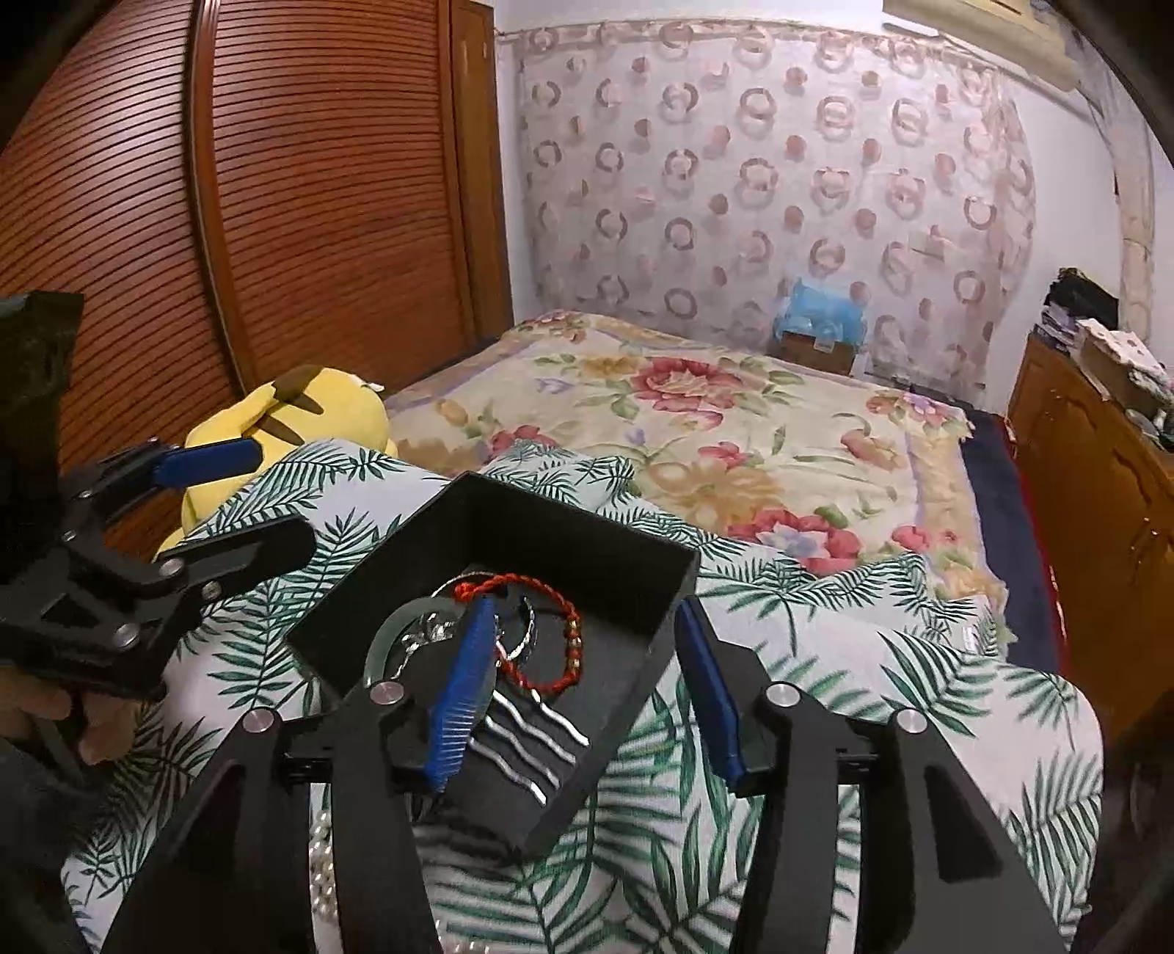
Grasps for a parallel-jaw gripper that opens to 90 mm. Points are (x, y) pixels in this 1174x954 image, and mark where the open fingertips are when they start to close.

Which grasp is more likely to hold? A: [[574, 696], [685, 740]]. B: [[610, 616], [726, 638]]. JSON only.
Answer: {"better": "A", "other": "slips"}

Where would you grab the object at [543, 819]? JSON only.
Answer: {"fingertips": [[577, 737], [637, 768]]}

